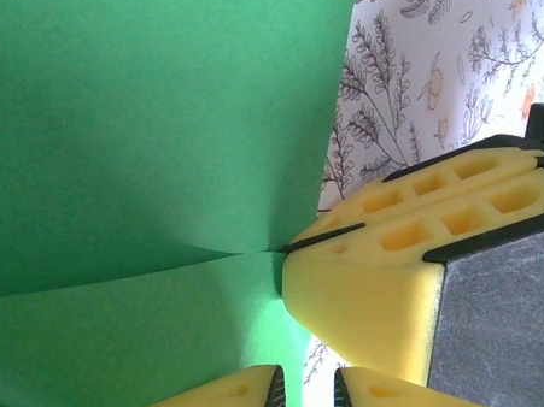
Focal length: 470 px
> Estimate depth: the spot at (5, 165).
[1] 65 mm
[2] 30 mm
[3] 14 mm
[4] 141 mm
1
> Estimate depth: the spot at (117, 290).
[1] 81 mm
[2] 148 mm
1
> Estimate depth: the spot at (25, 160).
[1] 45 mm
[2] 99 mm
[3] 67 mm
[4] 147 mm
3
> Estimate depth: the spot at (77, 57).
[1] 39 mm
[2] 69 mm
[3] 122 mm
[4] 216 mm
2
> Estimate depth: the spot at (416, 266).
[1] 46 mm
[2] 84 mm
2
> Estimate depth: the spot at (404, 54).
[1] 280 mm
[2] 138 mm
2
